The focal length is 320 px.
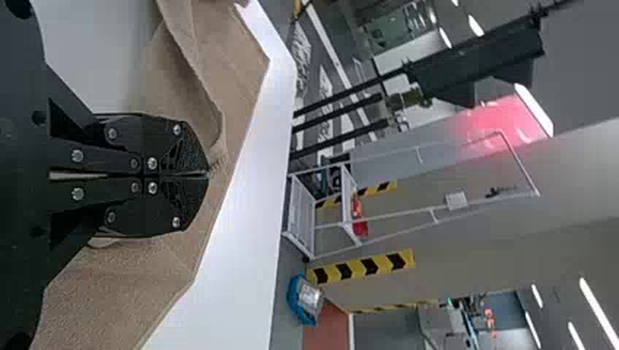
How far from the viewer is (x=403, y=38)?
1062.6 cm

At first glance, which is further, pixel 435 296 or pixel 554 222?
pixel 435 296

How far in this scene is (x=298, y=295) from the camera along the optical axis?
6.708 feet

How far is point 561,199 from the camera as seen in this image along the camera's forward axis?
1840 millimetres

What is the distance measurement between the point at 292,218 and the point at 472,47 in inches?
63.70

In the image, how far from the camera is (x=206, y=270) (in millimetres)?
422

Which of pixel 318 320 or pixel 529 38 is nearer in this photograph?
pixel 529 38

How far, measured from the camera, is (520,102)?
8.097 ft

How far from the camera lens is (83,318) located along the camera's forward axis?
10.61 inches

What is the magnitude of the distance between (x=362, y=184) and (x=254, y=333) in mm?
2258

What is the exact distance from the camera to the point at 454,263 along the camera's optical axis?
6.776ft

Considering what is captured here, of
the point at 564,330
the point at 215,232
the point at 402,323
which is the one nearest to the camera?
the point at 215,232

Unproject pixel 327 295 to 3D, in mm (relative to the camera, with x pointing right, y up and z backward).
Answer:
(105, -953, -2475)

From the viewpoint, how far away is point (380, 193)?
2497 millimetres

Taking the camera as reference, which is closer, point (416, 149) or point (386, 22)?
point (416, 149)

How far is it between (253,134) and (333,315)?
7.745 ft

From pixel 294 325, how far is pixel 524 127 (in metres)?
2.163

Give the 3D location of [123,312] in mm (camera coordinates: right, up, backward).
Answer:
(-182, -133, -300)

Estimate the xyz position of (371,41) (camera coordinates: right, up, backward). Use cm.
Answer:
(194.0, 448.7, -1070.9)

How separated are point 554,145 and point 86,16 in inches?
98.83

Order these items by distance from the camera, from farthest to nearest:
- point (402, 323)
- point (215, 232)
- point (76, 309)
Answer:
point (402, 323) > point (215, 232) > point (76, 309)

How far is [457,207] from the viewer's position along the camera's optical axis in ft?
6.542

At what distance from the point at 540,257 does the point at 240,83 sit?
221.0 centimetres
